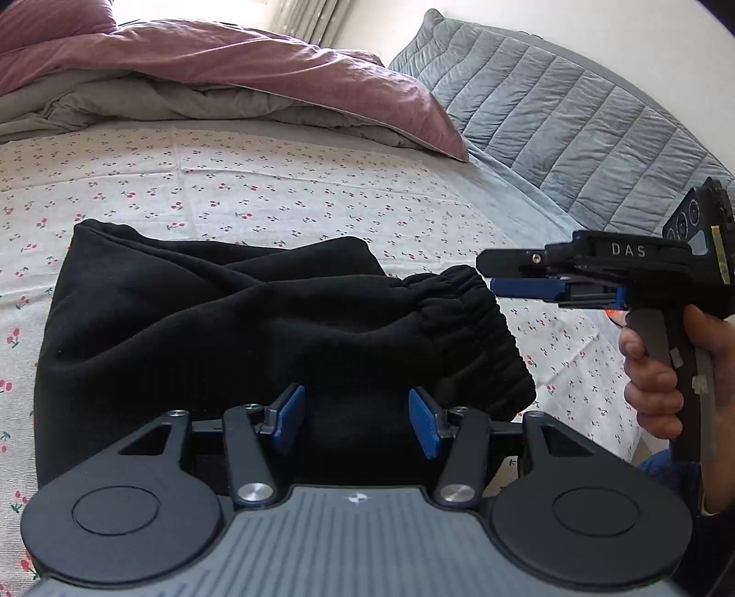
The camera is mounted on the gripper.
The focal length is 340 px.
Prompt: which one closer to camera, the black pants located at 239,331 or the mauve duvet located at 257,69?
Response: The black pants.

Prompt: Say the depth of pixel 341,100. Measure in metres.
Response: Approximately 0.638 metres.

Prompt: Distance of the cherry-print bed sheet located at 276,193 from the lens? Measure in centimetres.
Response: Approximately 38.5 centimetres.

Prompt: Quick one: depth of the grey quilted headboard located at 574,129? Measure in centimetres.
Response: Approximately 82.9 centimetres.

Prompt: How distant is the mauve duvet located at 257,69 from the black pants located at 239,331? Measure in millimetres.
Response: Approximately 593 millimetres.

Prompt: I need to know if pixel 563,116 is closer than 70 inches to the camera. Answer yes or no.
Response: Yes.

